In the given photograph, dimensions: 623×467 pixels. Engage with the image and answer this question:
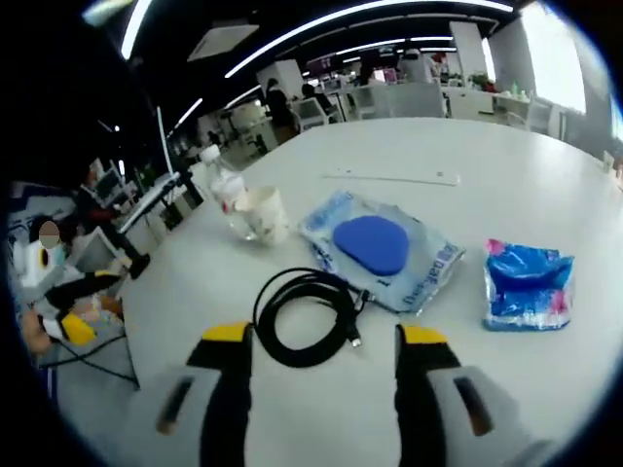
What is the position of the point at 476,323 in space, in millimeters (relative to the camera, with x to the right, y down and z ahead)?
(146, 82, 137)

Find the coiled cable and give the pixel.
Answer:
[307,316]

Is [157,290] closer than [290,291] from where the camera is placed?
No

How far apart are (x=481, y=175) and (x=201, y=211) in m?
0.757

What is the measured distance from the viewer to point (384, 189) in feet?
1.137

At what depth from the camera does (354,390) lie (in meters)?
0.135

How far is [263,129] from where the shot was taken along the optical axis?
3759 millimetres

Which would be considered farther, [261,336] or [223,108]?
[223,108]

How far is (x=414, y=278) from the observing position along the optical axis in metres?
0.191

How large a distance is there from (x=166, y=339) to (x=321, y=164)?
52.7 centimetres

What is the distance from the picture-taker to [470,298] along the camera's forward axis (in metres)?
0.158

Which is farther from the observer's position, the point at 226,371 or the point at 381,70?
the point at 381,70

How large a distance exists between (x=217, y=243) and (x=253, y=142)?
4.575 metres

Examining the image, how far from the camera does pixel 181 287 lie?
12.27 inches

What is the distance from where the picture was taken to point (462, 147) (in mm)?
399

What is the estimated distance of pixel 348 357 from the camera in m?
0.161

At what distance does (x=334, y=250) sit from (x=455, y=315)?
164mm

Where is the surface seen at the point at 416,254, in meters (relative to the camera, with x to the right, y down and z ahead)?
(0.106, 0.020, 0.210)
